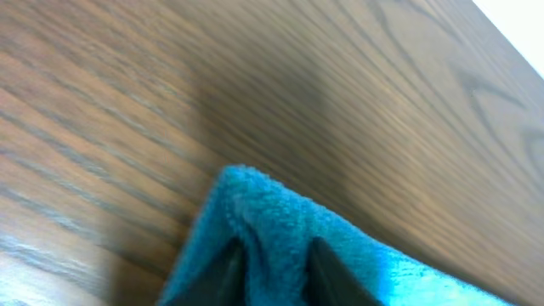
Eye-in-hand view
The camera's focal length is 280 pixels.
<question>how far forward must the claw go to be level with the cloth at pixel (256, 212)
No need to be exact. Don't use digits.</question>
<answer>One centimetre</answer>
